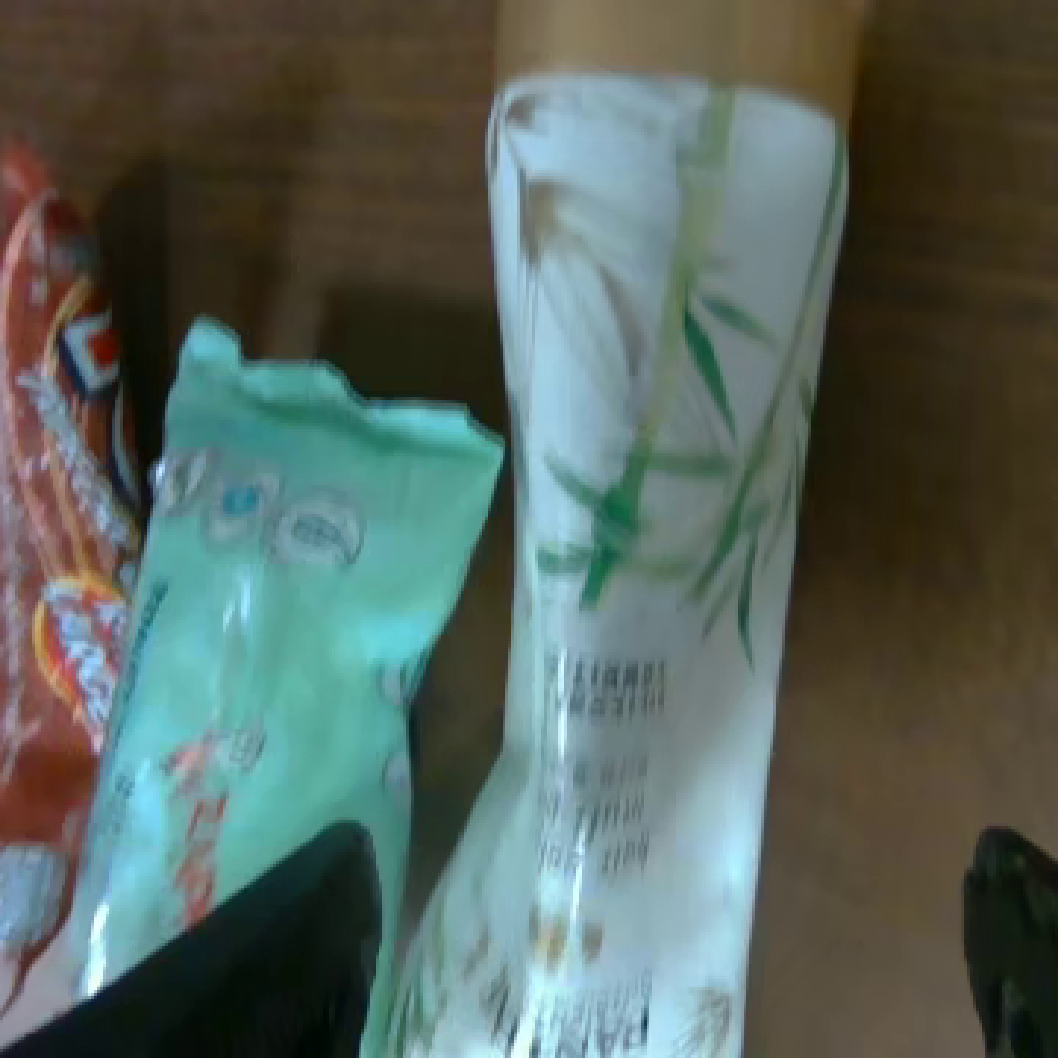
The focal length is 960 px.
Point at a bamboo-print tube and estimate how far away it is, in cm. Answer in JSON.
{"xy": [665, 136], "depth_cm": 10.8}
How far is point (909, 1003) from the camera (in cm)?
14.7
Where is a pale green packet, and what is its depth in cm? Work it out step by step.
Location: (327, 486)
Endpoints: (129, 654), (405, 710)
Size in pixels = sqrt((405 - 129)**2 + (710 - 654)**2) = 282 px
Physical size ~ 4.3 cm
Distance from the camera = focal length * physical size / size in pixels = 960 * 4.3 / 282 = 14.6 cm
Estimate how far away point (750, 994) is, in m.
0.16
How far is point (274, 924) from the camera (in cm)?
7.2
